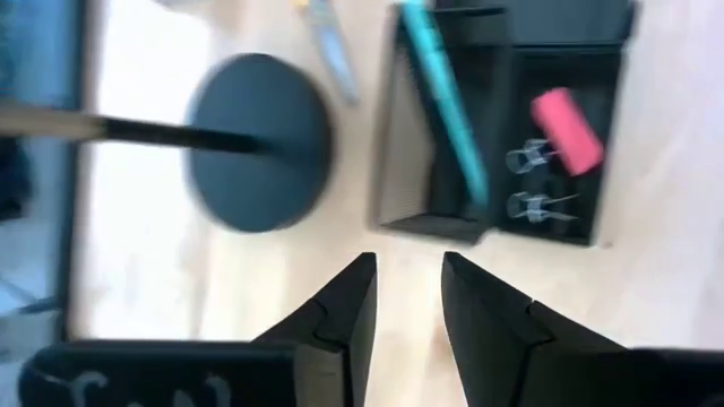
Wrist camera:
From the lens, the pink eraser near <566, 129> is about 21 cm away.
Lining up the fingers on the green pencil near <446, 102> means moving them 3 cm to the right and 4 cm up.
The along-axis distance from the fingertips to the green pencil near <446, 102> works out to 10 cm.
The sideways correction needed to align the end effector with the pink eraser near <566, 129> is 11 cm to the right.
